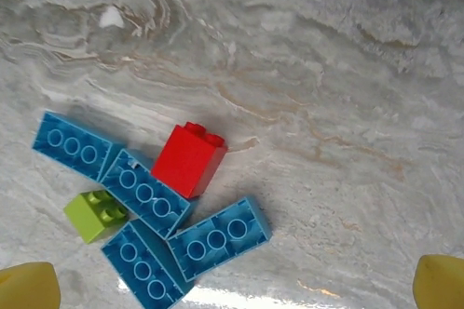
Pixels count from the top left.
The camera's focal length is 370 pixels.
<question>In a swap of the light blue brick seen at (73,143) and the red rectangular plastic brick seen at (192,153), is the light blue brick seen at (73,143)'s trip across the image toward the right or left?
[a] right
[b] left</question>
<answer>[a] right</answer>
<question>If paper is unrolled rightward across the image from beyond both, which of the small blue brick seen at (238,229) or the light blue brick seen at (73,143) vanishes under it second?
[a] the small blue brick
[b] the light blue brick</question>
<answer>[a] the small blue brick</answer>
<question>With y measured upward from the image's bottom edge, is the y of the small blue brick seen at (238,229) greater than the y of the light blue brick seen at (73,143)?
[a] yes
[b] no</question>
<answer>[b] no</answer>
